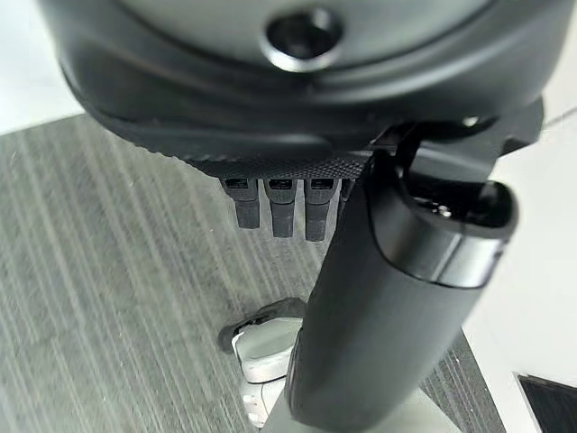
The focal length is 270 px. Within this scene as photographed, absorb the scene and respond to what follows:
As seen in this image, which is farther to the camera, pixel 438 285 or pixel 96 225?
pixel 96 225

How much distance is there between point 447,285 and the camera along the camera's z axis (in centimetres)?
5.4

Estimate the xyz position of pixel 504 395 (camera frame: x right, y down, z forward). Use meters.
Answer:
(0.447, 0.366, 0.597)

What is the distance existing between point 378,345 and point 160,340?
0.546 metres

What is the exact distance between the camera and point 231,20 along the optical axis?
4.1cm

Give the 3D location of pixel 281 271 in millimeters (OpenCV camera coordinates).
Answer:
(-39, 87, 556)

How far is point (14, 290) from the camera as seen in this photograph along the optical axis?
0.473 metres

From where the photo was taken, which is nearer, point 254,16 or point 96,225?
point 254,16

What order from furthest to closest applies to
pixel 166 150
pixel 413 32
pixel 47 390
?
1. pixel 47 390
2. pixel 166 150
3. pixel 413 32

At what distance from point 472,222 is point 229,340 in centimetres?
51.6

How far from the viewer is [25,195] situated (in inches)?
19.60

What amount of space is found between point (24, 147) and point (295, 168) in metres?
0.674

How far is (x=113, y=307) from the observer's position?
19.56 inches

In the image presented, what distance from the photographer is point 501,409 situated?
623 millimetres

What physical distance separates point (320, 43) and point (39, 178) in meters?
0.676

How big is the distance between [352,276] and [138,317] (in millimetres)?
557

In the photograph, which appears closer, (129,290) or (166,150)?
(166,150)

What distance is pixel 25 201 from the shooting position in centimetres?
49.6

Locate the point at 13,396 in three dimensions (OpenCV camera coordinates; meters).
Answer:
(-0.486, 0.283, 0.449)

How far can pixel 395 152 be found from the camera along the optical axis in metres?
0.062

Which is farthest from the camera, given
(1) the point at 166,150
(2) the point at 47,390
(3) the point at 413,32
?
(2) the point at 47,390

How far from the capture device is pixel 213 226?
54.6cm

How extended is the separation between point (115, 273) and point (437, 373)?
2.258 ft
